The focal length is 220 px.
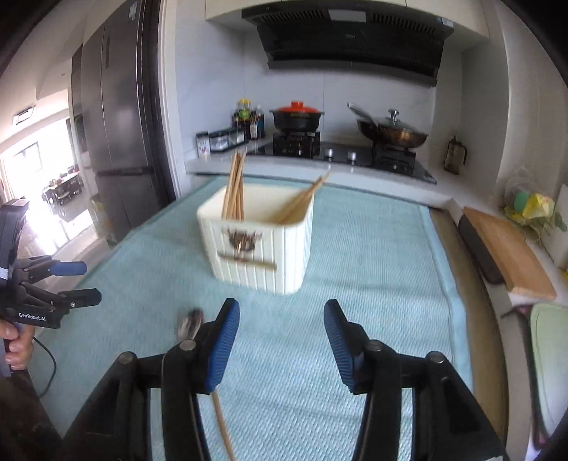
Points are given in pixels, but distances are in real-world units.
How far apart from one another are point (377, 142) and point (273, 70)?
0.760m

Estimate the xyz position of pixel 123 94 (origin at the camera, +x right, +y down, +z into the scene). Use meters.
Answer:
(-0.755, -0.723, 0.645)

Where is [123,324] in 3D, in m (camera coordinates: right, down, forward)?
(-0.262, 0.131, 0.277)

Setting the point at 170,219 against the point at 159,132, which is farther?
the point at 159,132

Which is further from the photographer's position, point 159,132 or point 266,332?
point 159,132

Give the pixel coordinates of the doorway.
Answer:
(43,198)

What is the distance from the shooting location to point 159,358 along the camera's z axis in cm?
7.1

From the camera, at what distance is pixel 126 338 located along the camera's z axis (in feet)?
0.842

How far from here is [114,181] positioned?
1019mm

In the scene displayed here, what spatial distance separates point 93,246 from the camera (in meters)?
1.771

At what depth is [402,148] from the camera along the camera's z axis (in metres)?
0.713

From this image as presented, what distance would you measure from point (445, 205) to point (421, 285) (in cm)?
39.8

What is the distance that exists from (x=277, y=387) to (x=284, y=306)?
4.99 inches

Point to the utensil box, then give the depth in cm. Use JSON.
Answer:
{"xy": [257, 237], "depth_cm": 28.2}

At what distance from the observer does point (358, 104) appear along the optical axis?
931 mm

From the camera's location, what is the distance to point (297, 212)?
350mm

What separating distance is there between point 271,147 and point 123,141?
0.783m

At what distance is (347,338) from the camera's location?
82 mm

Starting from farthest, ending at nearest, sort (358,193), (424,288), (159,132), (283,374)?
(159,132)
(358,193)
(424,288)
(283,374)
